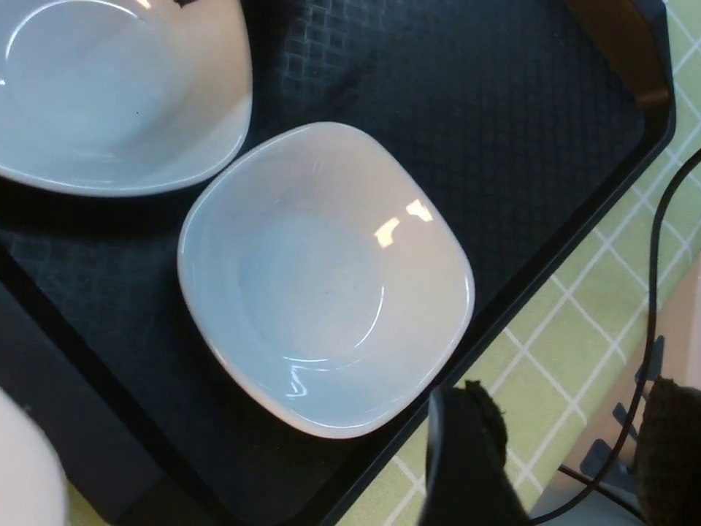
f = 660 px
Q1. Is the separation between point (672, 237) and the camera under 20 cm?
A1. No

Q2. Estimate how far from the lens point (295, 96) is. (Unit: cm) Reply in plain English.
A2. The distance from the camera to point (295, 96) is 33 cm.

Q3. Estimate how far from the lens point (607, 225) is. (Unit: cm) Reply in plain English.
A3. Point (607, 225) is at a depth of 40 cm.

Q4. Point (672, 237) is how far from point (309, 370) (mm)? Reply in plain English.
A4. The vector from point (309, 370) to point (672, 237) has a length of 263 mm.

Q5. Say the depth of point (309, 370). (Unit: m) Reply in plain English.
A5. Relative to the camera, point (309, 370) sits at a depth of 0.29 m.

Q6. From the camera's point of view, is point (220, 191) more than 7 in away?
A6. Yes

